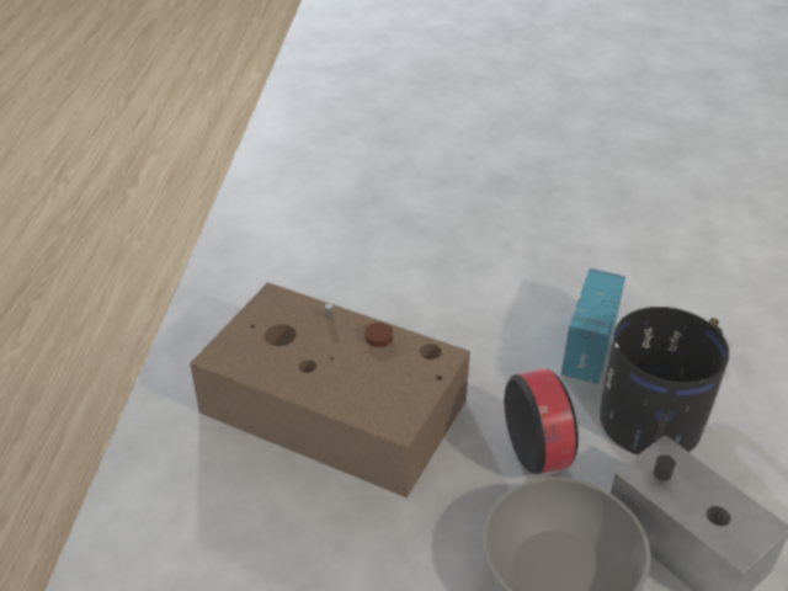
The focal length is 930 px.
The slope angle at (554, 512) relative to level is 46 degrees.
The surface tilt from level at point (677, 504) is 0 degrees.
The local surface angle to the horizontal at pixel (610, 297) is 0 degrees.
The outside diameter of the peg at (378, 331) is 2.5 cm.
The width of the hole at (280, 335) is 2.9 cm.
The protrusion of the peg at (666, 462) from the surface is 1.3 cm.
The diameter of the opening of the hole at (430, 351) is 2.0 cm.
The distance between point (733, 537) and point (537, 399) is 17.5 cm.
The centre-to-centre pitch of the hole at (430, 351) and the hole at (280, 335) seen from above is 13.5 cm.
